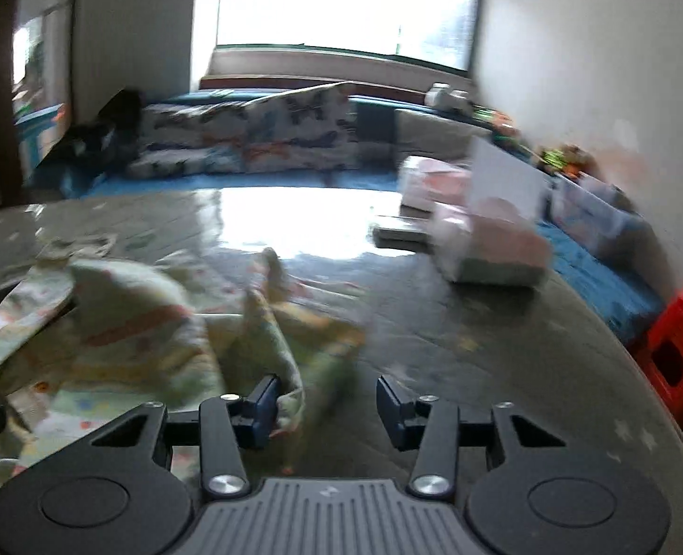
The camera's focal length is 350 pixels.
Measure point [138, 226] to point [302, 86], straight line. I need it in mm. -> Roughly 1987 millimeters
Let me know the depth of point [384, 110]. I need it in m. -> Roughly 1.825 meters
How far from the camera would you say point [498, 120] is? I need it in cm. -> Roughly 203.9 centimeters
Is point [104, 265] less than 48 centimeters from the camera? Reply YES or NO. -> YES
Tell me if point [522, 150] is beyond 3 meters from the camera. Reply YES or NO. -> NO
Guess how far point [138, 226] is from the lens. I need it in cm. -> Roughly 37.9 centimeters
